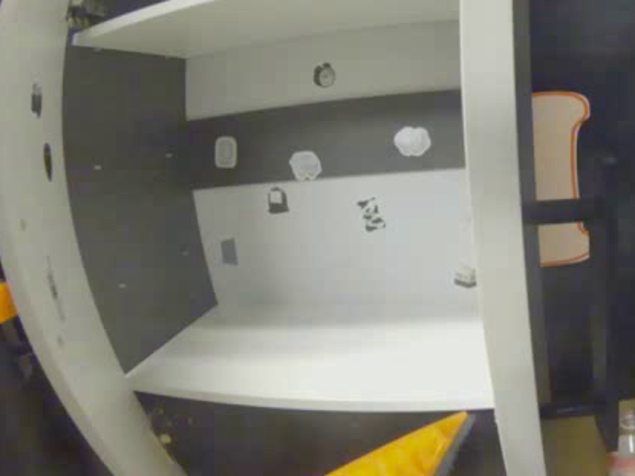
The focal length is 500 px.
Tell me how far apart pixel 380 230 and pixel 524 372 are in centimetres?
56.8

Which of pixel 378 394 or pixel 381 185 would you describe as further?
pixel 381 185

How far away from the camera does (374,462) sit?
12.2 cm

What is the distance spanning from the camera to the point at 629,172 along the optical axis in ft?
2.115

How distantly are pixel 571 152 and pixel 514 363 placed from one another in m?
0.641

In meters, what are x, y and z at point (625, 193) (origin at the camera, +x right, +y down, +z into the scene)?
(0.482, -0.082, 0.659)

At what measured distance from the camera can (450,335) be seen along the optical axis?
0.591 meters

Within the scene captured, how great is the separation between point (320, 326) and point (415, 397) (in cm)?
24.2

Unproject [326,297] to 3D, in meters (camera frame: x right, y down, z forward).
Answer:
(0.012, 0.102, 0.767)

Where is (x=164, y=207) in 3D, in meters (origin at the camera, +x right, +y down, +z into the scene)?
(-0.232, -0.044, 0.697)

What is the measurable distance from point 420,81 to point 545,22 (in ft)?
0.732

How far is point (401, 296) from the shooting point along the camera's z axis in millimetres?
731

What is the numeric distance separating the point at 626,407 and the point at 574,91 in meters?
0.712

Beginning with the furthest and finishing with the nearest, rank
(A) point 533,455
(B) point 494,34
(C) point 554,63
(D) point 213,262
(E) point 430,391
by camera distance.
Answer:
(D) point 213,262 > (C) point 554,63 > (E) point 430,391 > (A) point 533,455 > (B) point 494,34

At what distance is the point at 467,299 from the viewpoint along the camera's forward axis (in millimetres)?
705

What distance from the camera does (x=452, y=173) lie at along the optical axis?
0.655m

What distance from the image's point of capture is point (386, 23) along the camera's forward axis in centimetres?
60.7

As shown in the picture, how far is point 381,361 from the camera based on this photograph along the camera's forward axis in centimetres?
55.1

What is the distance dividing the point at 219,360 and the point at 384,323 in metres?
0.236

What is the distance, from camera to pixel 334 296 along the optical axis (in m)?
0.763

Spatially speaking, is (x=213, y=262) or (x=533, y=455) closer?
(x=533, y=455)

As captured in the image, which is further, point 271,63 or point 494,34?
point 271,63

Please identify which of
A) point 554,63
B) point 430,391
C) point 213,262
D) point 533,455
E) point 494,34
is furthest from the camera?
point 213,262
